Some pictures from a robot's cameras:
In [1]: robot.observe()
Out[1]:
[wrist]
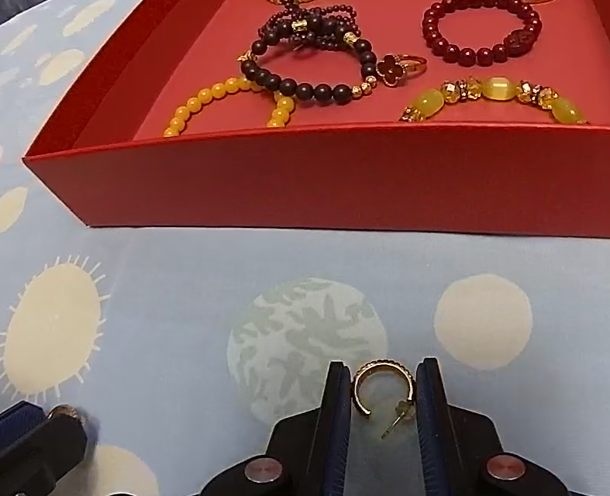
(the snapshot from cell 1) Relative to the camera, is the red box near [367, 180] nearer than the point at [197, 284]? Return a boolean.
True

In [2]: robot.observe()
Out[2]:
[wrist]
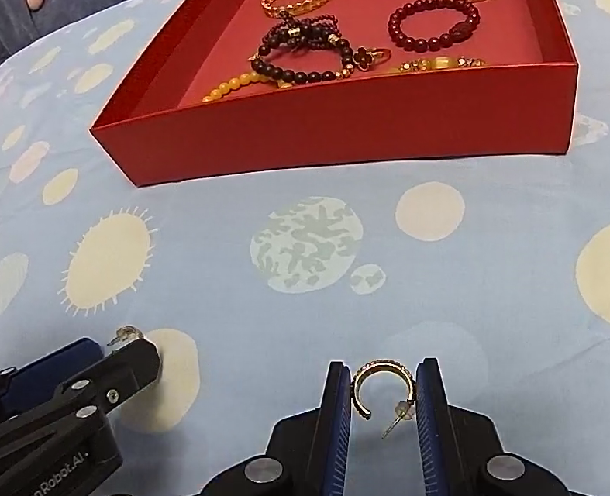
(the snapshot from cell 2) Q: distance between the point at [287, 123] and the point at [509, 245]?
About 111 mm

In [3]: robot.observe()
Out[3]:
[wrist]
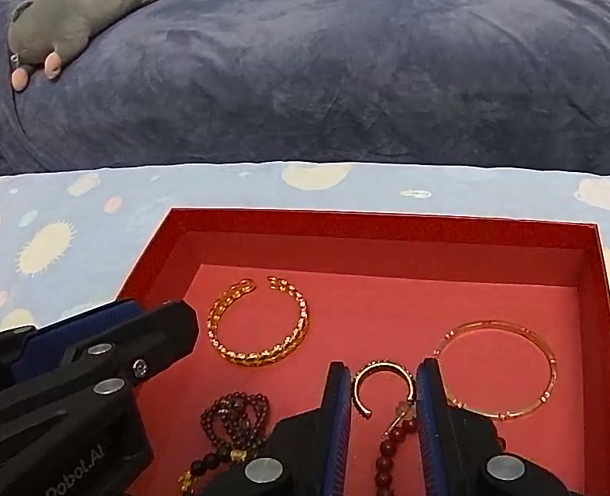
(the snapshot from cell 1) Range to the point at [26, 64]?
About 377 mm

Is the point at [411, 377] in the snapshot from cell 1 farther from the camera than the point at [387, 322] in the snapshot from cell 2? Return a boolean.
False

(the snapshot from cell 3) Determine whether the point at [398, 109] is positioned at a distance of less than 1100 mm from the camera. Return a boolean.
True

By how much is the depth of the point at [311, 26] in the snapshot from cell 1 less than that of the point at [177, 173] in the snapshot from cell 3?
188 mm

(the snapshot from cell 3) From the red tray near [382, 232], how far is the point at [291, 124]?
About 577 mm

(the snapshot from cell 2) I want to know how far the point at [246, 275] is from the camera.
About 213 mm

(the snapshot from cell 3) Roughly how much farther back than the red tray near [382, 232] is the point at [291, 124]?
About 539 mm

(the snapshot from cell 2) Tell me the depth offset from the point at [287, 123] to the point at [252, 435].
About -45 mm

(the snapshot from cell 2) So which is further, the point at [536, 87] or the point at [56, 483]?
The point at [536, 87]

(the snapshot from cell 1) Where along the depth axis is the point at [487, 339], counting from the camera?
About 131 mm

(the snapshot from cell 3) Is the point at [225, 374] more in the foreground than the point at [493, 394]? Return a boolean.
False

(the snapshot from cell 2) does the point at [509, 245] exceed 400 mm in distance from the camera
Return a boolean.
False

